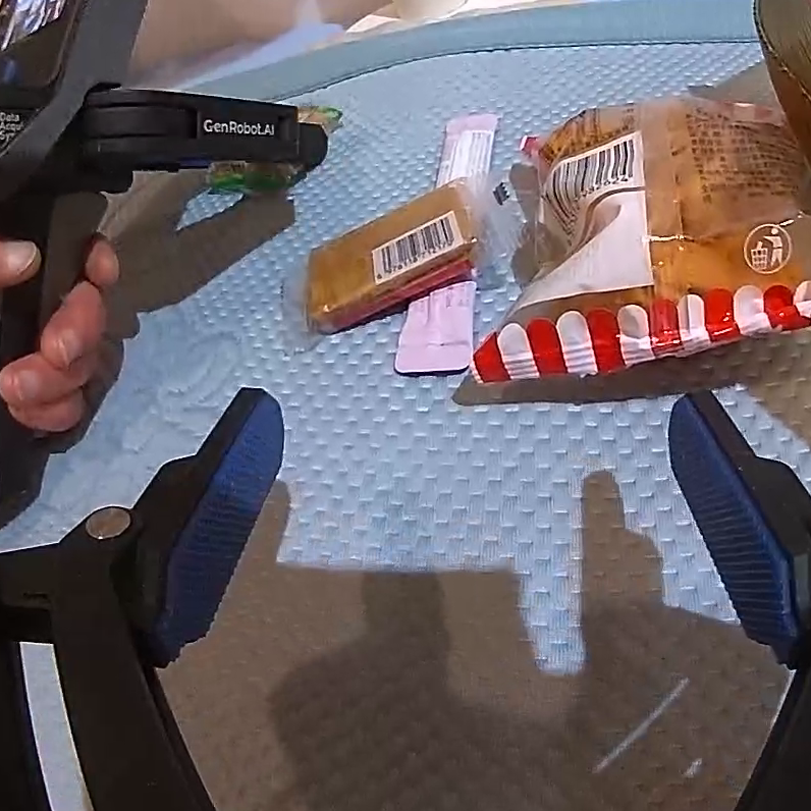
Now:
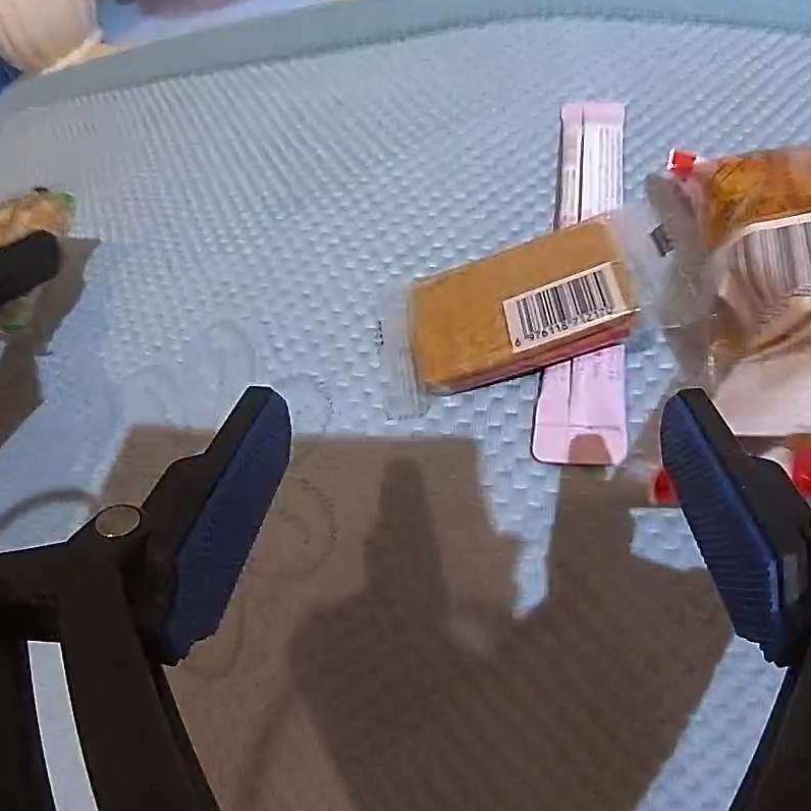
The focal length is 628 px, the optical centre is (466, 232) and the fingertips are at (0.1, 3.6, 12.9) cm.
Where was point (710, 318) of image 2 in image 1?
[537, 244]
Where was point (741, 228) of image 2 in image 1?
[554, 167]
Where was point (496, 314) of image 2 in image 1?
[366, 261]
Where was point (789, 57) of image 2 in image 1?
[653, 62]
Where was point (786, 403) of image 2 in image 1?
[568, 272]
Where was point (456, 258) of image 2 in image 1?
[344, 231]
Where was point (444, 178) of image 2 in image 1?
[347, 184]
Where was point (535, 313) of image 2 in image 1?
[394, 254]
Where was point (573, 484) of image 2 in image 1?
[428, 390]
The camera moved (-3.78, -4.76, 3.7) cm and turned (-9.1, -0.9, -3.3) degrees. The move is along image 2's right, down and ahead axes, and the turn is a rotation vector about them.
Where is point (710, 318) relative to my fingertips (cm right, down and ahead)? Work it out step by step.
Match in image 1: (537, 244)
Lens distortion: small
With the camera's turn undone = (537, 244) rotated by (9.1, 0.9, 3.3) degrees = (550, 148)
Shift in y = 148 - 318 = -170 px
Pixels from centre = 148 - 232 = -84 px
Depth = (focal length × move down - pixels from centre × move ahead) / shift = (628 × (-4.76) - (-84) × 3.7) / (-170) = (-2989.28 - (-310.8)) / (-170) = -2678.48 / (-170) = 15.8 cm
Right of the camera ≈ 6.5 cm
Down from the camera ≈ 2.3 cm
From the fingertips = (right, down, depth) - fingertips = (6.5, 2.3, 15.8) - (0.1, 3.6, 12.9) = (6.4, -1.3, 2.9) cm
Would closing now pinch that exact spot? no
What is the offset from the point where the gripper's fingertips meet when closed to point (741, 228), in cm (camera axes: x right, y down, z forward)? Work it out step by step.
Match in image 1: (554, 167)
Lens distortion: too large to triangulate
Estimated depth ≈ 15.0 cm
Right of the camera ≈ 7.0 cm
Down from the camera ≈ -0.1 cm
From the fingertips = (right, down, depth) - fingertips = (7.0, -0.1, 15.0) - (0.1, 3.6, 12.9) = (6.9, -3.7, 2.1) cm
Would closing now pinch that exact spot? no
